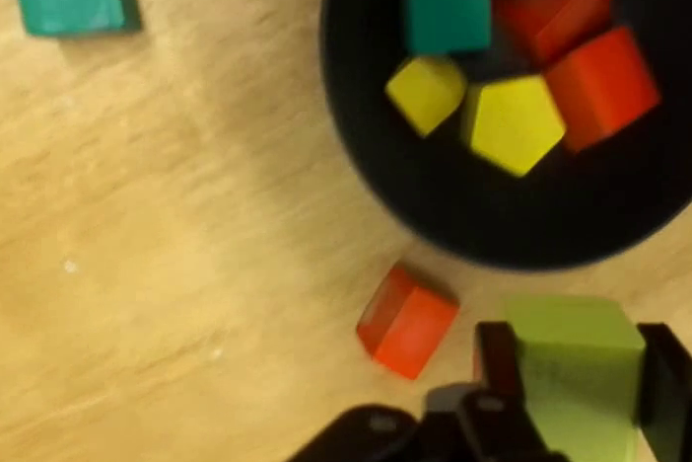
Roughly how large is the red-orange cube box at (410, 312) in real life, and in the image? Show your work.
Actual size ≈ 4.1 cm
Edges: (379, 361), (427, 286)
Size in the image = sqrt((427 - 379)^2 + (361 - 286)^2) = 89 px
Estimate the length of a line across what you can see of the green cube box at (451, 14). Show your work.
Actual size ≈ 3.4 cm
Edges: (405, 17), (490, 13)
Size in the image = sqrt((490 - 405)^2 + (17 - 13)^2) = 85 px
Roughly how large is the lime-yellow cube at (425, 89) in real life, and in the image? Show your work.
Actual size ≈ 3.2 cm
Edges: (401, 111), (455, 64)
Size in the image = sqrt((455 - 401)^2 + (111 - 64)^2) = 72 px
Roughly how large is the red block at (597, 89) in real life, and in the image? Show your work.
Actual size ≈ 4.2 cm
Edges: (559, 108), (646, 65)
Size in the image = sqrt((646 - 559)^2 + (108 - 65)^2) = 97 px
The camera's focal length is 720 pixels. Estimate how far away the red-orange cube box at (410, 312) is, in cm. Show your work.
Depth = focal length * actual size / size in the image = 720 * 4.1 / 89 = 33.2 cm
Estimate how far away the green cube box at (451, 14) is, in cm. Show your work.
Depth = focal length * actual size / size in the image = 720 * 3.4 / 85 = 28.8 cm
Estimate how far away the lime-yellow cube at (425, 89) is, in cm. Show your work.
Depth = focal length * actual size / size in the image = 720 * 3.2 / 72 = 32.0 cm
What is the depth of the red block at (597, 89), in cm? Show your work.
Depth = focal length * actual size / size in the image = 720 * 4.2 / 97 = 31.2 cm
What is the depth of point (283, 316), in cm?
35.6
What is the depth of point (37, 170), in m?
0.322
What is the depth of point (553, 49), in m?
0.303
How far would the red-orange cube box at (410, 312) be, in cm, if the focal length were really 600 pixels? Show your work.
Depth = focal length * actual size / size in the image = 600 * 4.1 / 89 = 27.6 cm
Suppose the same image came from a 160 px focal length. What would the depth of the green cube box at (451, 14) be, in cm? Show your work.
Depth = focal length * actual size / size in the image = 160 * 3.4 / 85 = 6.4 cm
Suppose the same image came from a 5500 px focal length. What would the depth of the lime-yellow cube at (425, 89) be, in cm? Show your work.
Depth = focal length * actual size / size in the image = 5500 * 3.2 / 72 = 244.4 cm
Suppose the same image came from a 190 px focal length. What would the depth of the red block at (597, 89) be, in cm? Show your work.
Depth = focal length * actual size / size in the image = 190 * 4.2 / 97 = 8.2 cm
